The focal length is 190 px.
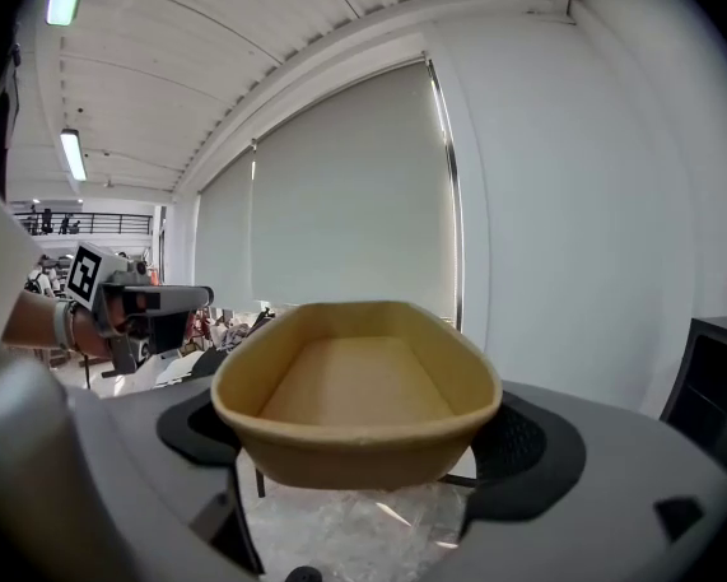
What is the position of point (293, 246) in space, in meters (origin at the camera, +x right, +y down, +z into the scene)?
(-0.527, -0.336, 1.377)

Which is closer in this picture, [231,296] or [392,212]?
[392,212]

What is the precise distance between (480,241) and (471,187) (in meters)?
0.22

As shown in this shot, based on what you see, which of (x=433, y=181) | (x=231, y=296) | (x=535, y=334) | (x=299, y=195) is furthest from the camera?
(x=231, y=296)

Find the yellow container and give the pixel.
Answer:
[358,389]

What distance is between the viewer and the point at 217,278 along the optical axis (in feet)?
6.83

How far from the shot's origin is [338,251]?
1.20 meters

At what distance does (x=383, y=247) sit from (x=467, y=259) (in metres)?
0.48

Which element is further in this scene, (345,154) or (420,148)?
(345,154)

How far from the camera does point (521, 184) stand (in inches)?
21.97

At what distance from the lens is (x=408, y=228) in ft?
3.22

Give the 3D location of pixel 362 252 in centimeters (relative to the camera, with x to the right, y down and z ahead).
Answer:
(-0.7, -22.6, 111.9)

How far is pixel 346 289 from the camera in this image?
3.896ft

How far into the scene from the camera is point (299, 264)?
53.53 inches

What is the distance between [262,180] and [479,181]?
175.9cm

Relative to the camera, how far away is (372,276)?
1.10m

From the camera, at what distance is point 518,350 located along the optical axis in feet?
2.05

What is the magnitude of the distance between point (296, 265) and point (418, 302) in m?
0.92
